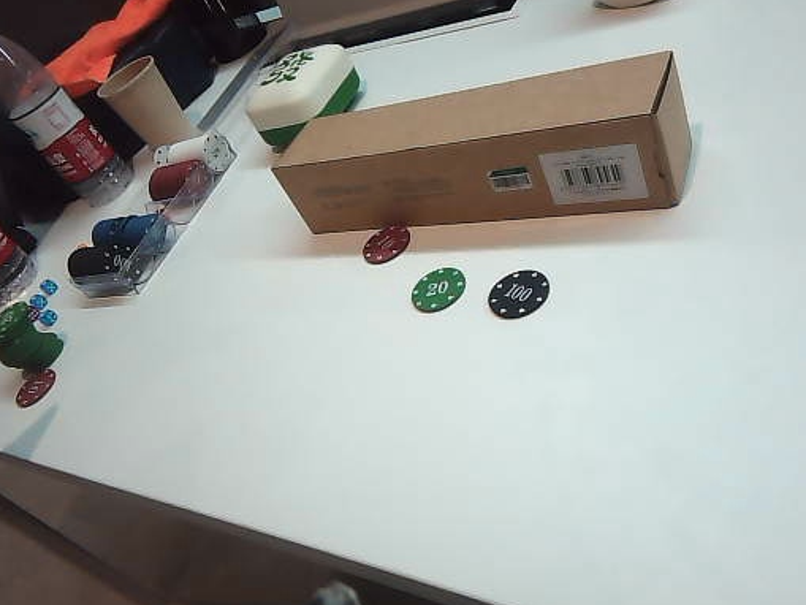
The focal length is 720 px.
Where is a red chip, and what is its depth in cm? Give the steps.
Pixel: (390, 241)
Edge pixels: (364, 258), (408, 229)
Apparent size = sqrt((408 - 364)^2 + (258 - 229)^2) = 53 px
True size: about 3.9 cm
Distance = focal length * true size / apparent size = 720 * 3.9 / 53 = 53.0 cm
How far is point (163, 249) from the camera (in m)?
0.685
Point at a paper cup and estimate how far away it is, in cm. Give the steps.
Pixel: (133, 91)
Edge pixels: (127, 123), (171, 94)
Apparent size = sqrt((171 - 127)^2 + (123 - 94)^2) = 53 px
True size: about 6.0 cm
Distance = focal length * true size / apparent size = 720 * 6.0 / 53 = 81.5 cm
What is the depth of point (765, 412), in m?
0.323
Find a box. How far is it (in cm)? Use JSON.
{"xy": [585, 140], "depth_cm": 42.3}
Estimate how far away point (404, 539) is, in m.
0.360
